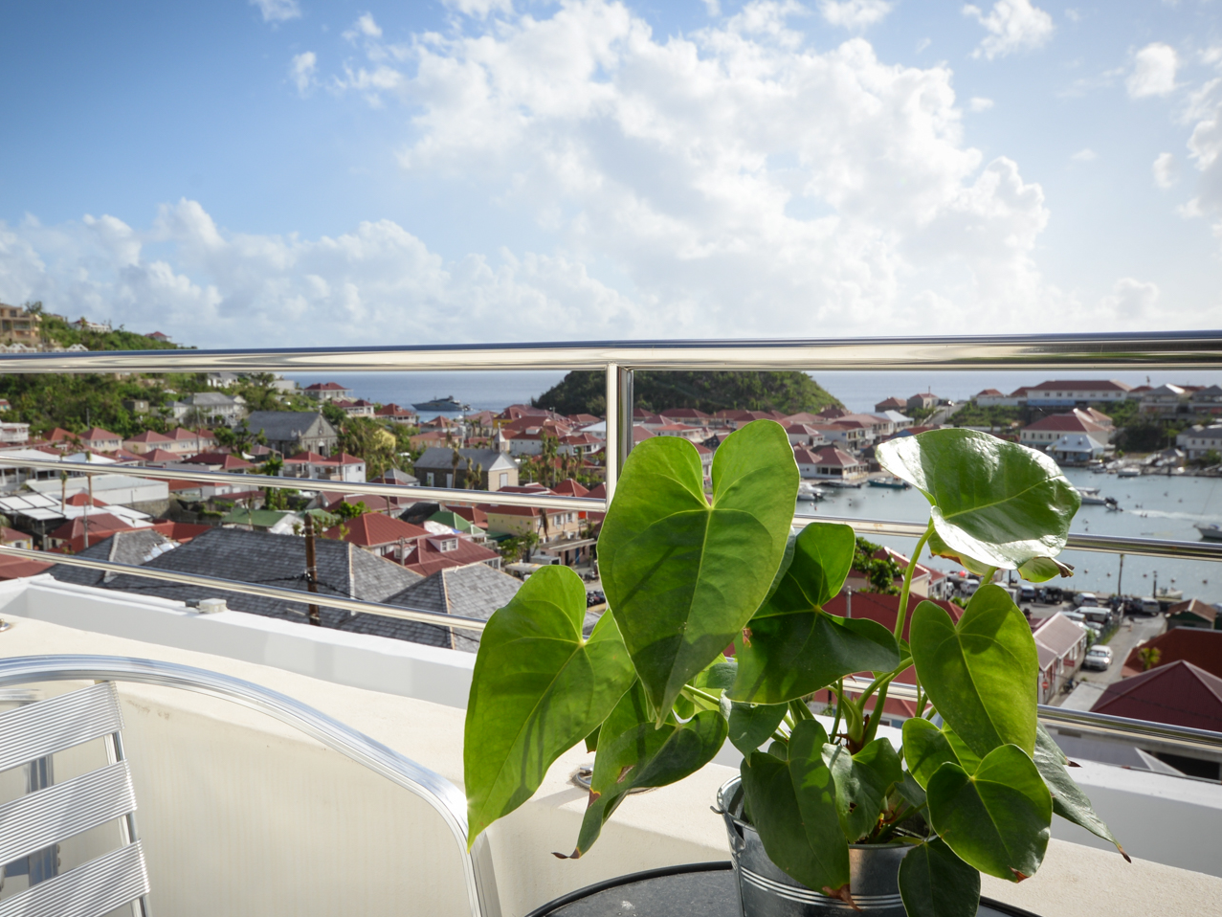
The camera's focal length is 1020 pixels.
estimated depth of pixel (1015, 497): 76.9 cm.
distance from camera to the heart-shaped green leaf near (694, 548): 70.7 cm.
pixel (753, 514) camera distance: 70.5 cm.
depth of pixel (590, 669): 77.4 cm.
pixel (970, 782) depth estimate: 74.0 cm.
